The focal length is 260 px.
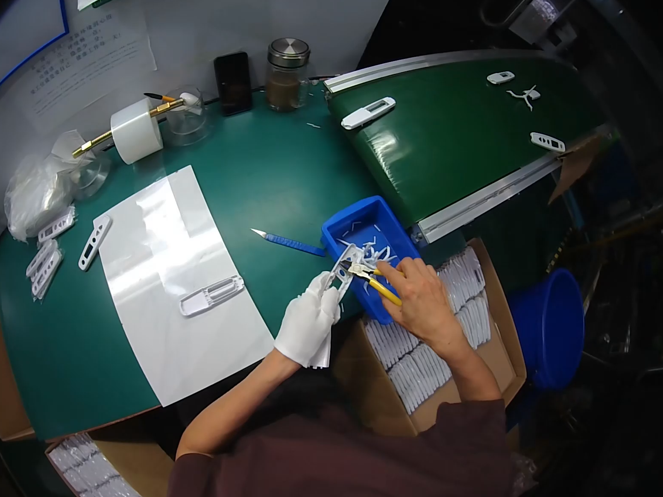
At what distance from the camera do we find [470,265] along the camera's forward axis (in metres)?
0.63

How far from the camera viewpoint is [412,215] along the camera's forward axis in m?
0.45

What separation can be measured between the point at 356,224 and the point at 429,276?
20.7cm

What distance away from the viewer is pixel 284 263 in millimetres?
456

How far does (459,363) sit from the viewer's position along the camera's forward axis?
12.10 inches

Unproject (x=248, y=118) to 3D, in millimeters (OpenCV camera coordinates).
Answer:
(-194, -313, 550)

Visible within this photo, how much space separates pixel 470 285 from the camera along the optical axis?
616 mm

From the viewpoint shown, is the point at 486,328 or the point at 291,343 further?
the point at 486,328

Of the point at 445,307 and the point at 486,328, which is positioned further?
the point at 486,328

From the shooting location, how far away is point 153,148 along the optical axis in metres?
0.39

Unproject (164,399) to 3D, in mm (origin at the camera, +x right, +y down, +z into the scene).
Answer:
(-288, 259, 329)

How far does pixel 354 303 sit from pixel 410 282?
0.529 feet

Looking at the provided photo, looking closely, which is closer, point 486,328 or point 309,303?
point 309,303

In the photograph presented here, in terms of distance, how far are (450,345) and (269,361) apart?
238 mm

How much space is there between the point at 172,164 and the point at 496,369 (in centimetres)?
97.5

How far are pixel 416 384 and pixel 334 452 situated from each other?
13.32 inches

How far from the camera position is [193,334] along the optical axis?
1.235ft

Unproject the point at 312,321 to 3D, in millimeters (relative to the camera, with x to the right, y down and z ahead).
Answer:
(-23, 89, 313)

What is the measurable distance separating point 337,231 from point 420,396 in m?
0.41

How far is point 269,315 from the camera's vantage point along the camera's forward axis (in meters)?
0.43

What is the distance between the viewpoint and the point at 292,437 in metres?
0.26
